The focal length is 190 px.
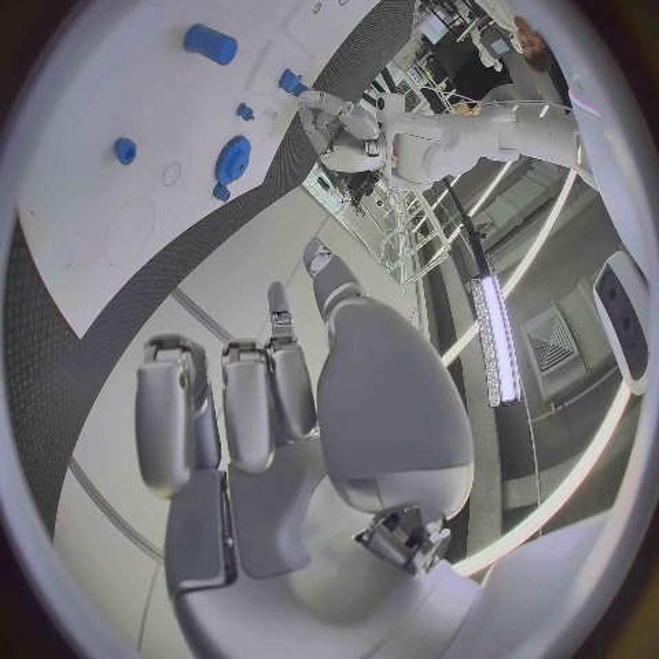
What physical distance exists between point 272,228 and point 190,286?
24.67 inches

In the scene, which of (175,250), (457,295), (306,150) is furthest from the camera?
(457,295)

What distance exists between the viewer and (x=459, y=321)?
90.41 inches

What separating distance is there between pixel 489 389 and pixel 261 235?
1.34 meters

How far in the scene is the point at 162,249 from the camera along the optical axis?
18.9 cm

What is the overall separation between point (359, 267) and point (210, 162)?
1.31m

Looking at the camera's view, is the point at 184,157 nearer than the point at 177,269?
Yes

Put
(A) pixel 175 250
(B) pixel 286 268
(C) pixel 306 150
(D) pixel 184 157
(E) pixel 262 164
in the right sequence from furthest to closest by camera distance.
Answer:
1. (B) pixel 286 268
2. (C) pixel 306 150
3. (E) pixel 262 164
4. (A) pixel 175 250
5. (D) pixel 184 157

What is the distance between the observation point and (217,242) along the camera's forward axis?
37.2cm

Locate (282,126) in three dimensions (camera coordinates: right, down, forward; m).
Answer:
(-0.077, -0.298, 0.257)

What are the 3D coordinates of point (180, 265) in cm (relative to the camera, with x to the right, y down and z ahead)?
(-25.7, -9.3, 26.7)

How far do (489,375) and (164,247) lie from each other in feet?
2.77

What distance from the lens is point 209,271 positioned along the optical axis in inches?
35.41

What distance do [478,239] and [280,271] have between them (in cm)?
118.2

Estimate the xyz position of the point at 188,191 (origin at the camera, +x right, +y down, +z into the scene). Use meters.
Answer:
(-0.169, -0.139, 0.171)

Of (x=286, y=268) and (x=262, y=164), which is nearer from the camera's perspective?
(x=262, y=164)

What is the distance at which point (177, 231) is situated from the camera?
200 millimetres

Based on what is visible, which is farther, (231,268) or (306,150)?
(231,268)

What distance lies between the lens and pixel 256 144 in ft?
0.77

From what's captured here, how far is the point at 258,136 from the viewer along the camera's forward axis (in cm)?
22.4

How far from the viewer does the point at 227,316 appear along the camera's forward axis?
1002 mm

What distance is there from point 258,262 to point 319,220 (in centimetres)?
60.5

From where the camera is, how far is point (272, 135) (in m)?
0.25
